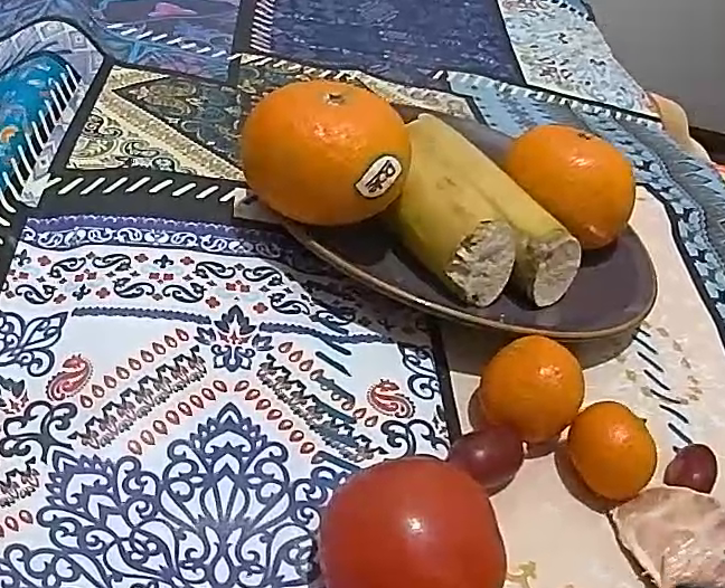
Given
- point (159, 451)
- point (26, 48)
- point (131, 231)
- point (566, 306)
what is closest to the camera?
point (159, 451)

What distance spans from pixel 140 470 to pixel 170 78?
0.271 meters

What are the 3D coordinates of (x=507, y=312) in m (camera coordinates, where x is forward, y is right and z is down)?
(0.277, 0.059, 0.006)

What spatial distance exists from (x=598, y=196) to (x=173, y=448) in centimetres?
21.9

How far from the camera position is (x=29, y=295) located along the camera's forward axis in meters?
0.235

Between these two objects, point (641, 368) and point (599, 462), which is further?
point (641, 368)

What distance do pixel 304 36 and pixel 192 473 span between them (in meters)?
0.386

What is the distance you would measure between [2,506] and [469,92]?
0.421 m

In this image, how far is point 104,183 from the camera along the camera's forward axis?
288 millimetres

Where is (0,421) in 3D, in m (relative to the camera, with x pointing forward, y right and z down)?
(0.196, -0.116, 0.037)

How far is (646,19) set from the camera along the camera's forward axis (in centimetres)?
169.5

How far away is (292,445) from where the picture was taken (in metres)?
0.211

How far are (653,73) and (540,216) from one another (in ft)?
6.124

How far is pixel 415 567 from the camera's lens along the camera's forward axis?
150mm

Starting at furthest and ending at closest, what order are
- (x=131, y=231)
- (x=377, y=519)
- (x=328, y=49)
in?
1. (x=328, y=49)
2. (x=131, y=231)
3. (x=377, y=519)

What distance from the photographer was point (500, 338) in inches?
10.95

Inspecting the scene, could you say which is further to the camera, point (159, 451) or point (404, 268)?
point (404, 268)

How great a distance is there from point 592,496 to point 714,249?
0.766ft

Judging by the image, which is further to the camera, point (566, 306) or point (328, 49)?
point (328, 49)

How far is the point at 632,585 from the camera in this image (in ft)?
0.647

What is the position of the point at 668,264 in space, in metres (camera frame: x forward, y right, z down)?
(0.359, 0.170, -0.023)

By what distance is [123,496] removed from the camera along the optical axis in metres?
0.186

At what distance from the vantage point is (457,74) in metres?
0.501
